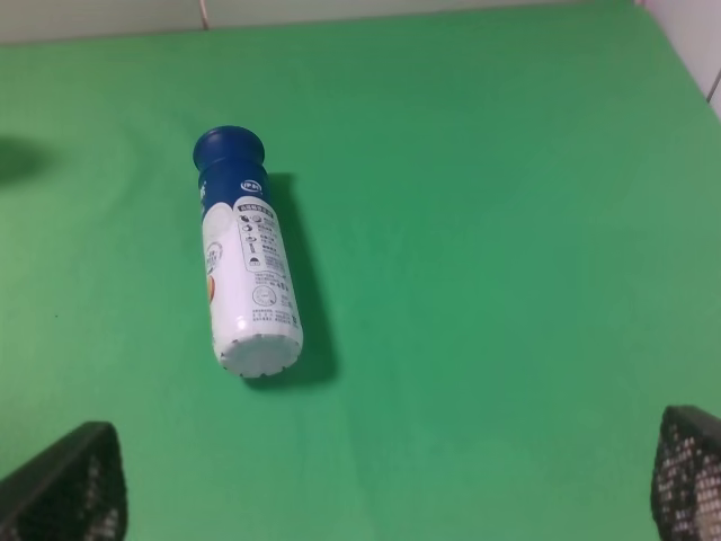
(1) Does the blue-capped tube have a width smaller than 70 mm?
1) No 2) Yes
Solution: 2)
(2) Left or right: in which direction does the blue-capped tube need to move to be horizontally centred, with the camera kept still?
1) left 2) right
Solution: 2)
